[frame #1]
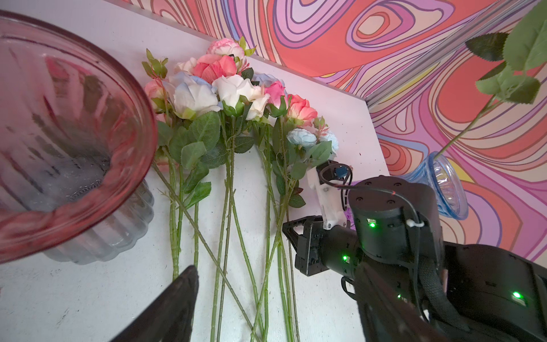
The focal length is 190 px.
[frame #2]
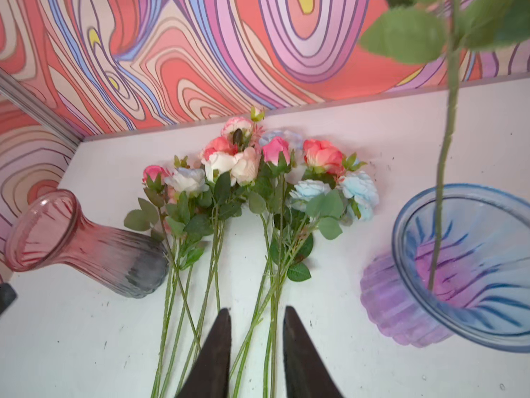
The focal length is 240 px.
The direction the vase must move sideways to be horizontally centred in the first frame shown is left.
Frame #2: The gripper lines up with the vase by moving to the left.
